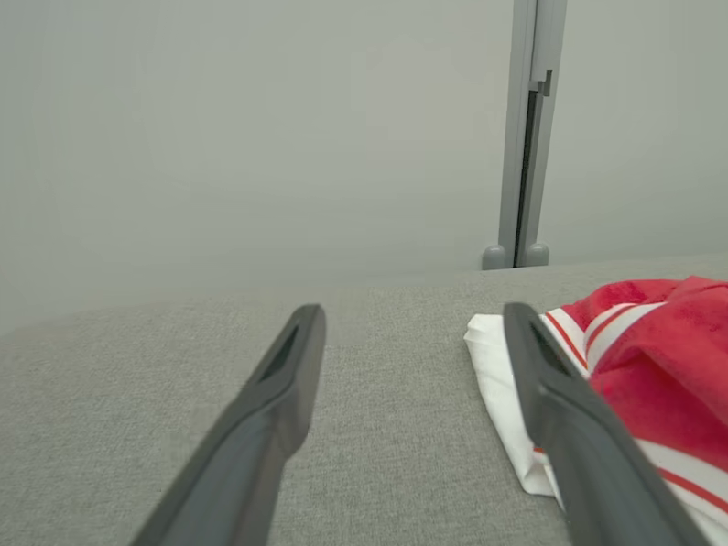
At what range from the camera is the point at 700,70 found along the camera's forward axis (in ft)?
1.922

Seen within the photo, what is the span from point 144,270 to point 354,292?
0.498 m

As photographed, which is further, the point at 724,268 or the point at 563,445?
the point at 724,268

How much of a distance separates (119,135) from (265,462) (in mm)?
703

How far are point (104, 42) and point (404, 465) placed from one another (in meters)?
0.644

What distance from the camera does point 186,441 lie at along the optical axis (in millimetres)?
253

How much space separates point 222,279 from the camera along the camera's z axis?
76.7 centimetres

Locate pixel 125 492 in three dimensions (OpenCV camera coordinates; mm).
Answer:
(-116, 108, 228)

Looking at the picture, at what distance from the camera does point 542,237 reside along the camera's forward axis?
724 millimetres

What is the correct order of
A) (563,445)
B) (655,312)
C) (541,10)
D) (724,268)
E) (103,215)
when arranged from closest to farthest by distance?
(563,445), (655,312), (724,268), (541,10), (103,215)

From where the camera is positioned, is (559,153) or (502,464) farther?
(559,153)

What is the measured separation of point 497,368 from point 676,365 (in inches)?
3.90

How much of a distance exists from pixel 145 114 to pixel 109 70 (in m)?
0.064

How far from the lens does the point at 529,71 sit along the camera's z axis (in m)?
0.610

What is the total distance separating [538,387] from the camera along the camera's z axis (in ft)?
0.257

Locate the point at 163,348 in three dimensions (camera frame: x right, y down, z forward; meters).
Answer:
(-0.146, 0.056, 0.347)

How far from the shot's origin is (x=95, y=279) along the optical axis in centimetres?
76.8

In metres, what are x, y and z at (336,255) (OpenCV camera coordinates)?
(-0.044, -0.028, 0.745)

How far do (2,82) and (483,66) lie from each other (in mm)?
631

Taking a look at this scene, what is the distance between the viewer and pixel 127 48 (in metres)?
0.605

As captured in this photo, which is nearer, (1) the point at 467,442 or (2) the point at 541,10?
(1) the point at 467,442

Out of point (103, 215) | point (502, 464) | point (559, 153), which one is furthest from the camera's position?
point (103, 215)

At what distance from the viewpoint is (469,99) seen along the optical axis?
0.626 m
